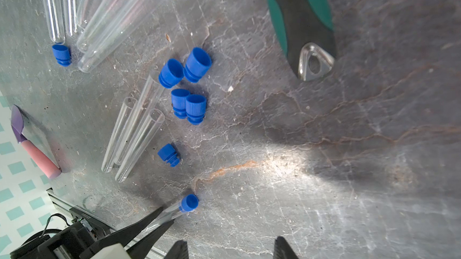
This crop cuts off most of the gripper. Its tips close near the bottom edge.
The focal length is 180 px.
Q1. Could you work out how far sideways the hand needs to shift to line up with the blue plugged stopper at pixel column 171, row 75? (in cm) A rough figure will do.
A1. left: 5

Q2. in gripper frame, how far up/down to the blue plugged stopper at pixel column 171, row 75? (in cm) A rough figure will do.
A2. up: 8

